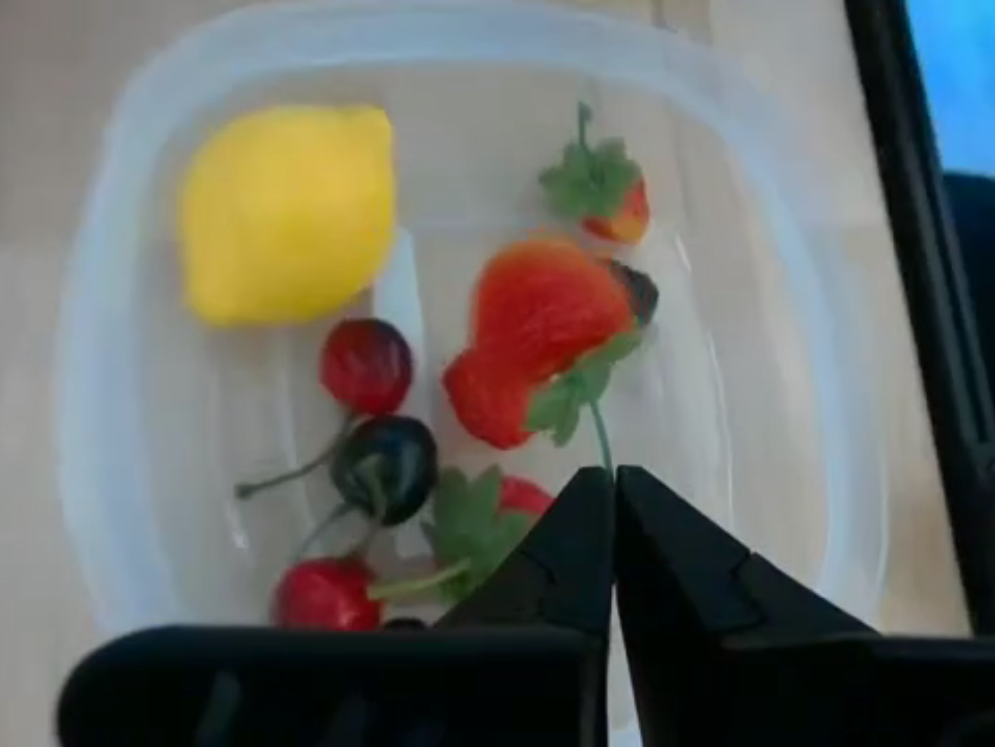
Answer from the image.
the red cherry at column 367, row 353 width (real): 2.0 centimetres
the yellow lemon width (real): 4.2 centimetres
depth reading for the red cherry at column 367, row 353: 15.2 centimetres
